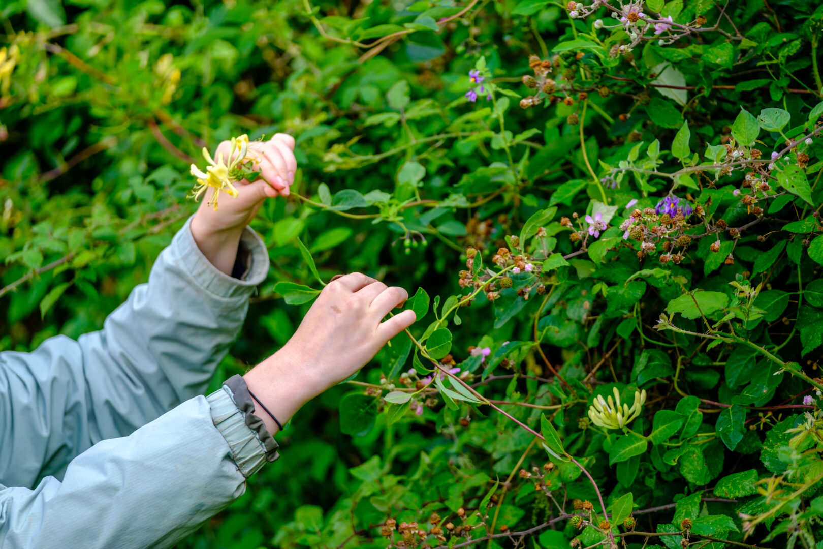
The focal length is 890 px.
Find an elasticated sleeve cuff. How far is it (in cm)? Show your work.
Position in the image: (242, 426)
Edges: (223, 384), (259, 468)
Size in pixels = sqrt((259 - 223)**2 + (468 - 384)**2) = 91 px
Real size ~ 6.7 cm
Distance from the camera = focal length * real size / size in pixels = 890 * 6.7 / 91 = 65.5 cm
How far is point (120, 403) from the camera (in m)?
0.876
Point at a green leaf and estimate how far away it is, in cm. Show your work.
Position in the image: (698, 304)
Edges: (666, 309), (727, 300)
Size in pixels = sqrt((727 - 666)**2 + (309 - 300)**2) = 62 px
Real size ~ 4.3 cm
Distance from the camera = focal length * real size / size in pixels = 890 * 4.3 / 62 = 61.7 cm
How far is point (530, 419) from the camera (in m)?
0.736
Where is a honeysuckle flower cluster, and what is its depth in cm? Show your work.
Position in the image: (224, 170)
Edges: (194, 199), (248, 148)
Size in pixels = sqrt((248 - 194)**2 + (199 - 148)**2) = 74 px
Real size ~ 5.7 cm
Distance from the camera = focal length * real size / size in pixels = 890 * 5.7 / 74 = 68.6 cm
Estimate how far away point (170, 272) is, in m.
0.874
